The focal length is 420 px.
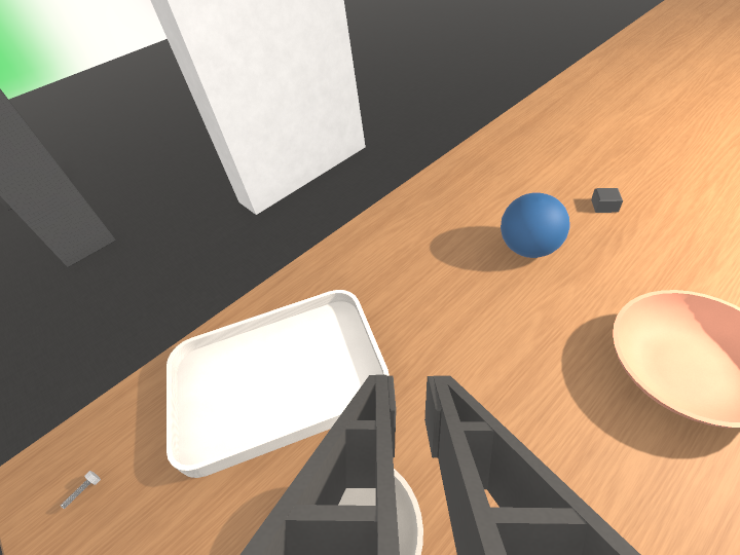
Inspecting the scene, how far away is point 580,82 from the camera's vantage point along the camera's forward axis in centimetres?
59.2

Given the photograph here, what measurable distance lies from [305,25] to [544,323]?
69.47 inches

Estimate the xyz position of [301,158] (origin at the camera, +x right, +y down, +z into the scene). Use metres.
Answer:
(-0.324, -0.562, 2.012)

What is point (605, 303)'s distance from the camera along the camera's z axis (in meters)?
0.34

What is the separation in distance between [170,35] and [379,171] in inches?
40.28

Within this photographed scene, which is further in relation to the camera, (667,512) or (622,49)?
(622,49)

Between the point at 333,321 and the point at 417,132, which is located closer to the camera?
the point at 333,321

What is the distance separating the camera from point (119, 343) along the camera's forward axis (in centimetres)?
157.0

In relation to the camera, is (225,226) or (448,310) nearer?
(448,310)

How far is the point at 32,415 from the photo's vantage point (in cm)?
140.9

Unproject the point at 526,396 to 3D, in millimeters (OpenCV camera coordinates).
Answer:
(111, 84, 300)

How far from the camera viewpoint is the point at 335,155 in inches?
84.67

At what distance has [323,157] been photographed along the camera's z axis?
210.1 centimetres

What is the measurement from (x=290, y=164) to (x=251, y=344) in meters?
1.75

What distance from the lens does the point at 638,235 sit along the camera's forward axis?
388 millimetres

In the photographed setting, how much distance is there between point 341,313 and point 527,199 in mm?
184

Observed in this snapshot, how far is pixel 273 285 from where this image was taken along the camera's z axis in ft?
1.32

